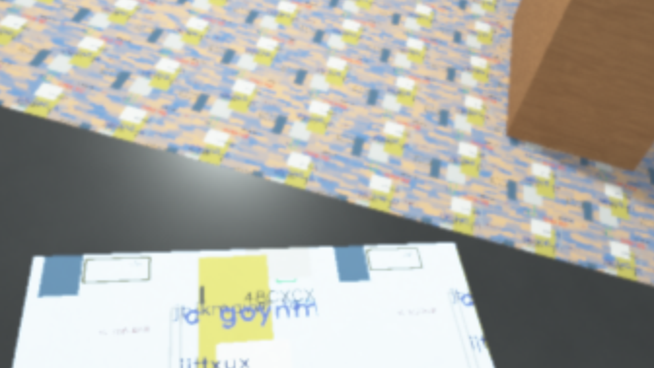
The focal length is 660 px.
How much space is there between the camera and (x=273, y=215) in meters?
0.361

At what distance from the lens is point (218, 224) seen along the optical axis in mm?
352

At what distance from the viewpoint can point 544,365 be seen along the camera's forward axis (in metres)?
0.322

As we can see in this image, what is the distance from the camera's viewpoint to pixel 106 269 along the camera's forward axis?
1.066 ft

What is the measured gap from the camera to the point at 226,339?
309 mm

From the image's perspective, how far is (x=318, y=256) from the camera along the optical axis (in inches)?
13.66

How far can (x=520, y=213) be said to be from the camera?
5.097 feet

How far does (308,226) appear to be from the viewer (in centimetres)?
35.9

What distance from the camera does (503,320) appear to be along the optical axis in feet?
1.104
